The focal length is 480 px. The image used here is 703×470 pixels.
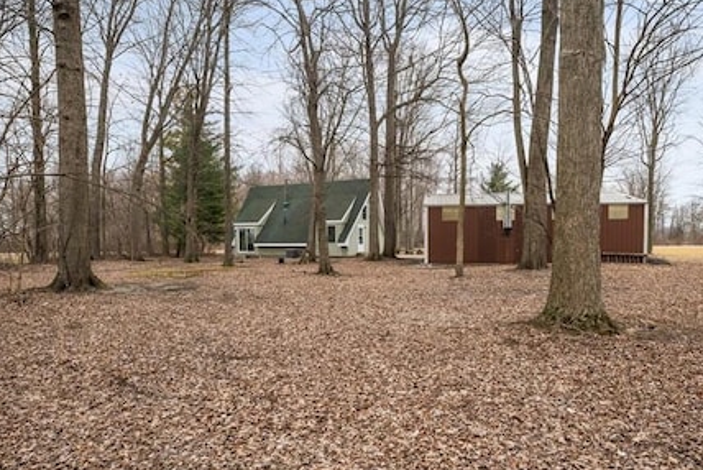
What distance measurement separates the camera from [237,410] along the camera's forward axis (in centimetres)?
345

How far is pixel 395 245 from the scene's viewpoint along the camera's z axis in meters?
21.4

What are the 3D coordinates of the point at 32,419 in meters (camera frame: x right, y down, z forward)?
(-2.07, 1.21, 3.39)

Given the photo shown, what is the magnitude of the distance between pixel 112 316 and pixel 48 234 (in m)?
14.9

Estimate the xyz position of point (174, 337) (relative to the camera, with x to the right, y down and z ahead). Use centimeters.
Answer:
(-187, 110, 541)

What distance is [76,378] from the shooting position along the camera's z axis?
4.15 meters

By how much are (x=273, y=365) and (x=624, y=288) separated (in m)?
7.28

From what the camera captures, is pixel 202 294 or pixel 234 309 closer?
pixel 234 309

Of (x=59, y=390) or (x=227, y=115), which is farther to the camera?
(x=227, y=115)

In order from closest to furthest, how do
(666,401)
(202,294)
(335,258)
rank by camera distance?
(666,401) < (202,294) < (335,258)

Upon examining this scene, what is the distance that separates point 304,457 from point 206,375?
1.75m

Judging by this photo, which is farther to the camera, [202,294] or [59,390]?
[202,294]

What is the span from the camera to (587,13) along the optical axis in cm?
502

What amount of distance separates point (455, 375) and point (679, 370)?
72.5 inches

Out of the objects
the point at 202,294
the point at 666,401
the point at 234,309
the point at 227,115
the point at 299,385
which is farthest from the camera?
the point at 227,115

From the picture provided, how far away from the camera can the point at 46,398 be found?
3.75 m

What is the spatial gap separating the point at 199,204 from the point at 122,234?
20.8 ft

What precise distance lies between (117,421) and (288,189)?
1061 inches

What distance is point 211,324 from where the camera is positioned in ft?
20.1

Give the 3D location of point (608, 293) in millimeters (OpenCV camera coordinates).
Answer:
(4506, 1020, 8100)

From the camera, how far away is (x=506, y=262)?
18.0 m

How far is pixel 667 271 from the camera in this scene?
12108mm

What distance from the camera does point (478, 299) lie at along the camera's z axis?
7.68 m
